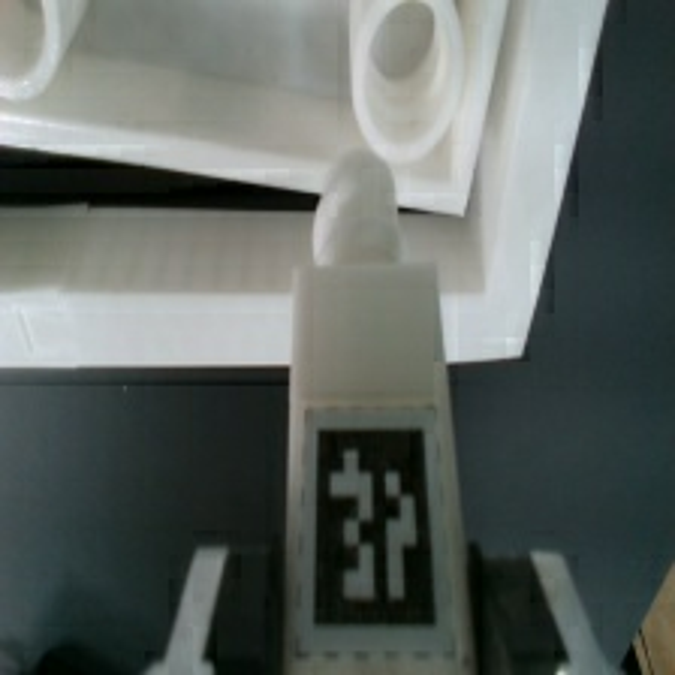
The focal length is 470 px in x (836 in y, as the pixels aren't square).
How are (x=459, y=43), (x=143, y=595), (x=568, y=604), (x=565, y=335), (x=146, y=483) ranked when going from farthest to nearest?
(x=143, y=595) > (x=146, y=483) > (x=565, y=335) > (x=459, y=43) > (x=568, y=604)

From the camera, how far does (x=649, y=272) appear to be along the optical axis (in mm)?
215

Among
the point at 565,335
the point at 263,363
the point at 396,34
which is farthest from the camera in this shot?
the point at 565,335

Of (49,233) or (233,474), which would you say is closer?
(49,233)

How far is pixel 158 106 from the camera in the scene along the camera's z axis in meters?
0.153

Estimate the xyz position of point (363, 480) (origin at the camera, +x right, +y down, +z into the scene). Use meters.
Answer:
(0.003, 0.014, 0.080)

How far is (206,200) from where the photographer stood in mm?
190

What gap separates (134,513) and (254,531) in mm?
66

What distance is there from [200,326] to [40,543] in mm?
168

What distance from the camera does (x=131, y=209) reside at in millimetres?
189

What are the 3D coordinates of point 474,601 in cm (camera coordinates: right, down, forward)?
(2.2, 2.5, 7.8)

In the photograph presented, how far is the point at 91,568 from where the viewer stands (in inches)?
11.11

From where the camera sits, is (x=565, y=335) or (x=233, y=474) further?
(x=233, y=474)

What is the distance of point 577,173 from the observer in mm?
194

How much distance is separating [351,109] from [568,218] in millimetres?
100

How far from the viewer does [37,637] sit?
0.309 metres

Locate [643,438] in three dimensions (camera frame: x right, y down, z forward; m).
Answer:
(0.163, 0.033, 0.259)

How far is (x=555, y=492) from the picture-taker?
27.4cm

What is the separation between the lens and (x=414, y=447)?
8.1 cm

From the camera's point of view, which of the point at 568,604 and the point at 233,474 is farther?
the point at 233,474

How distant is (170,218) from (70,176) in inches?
1.50

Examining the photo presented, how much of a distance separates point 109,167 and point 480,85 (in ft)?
0.448

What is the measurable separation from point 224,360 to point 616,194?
16.4cm
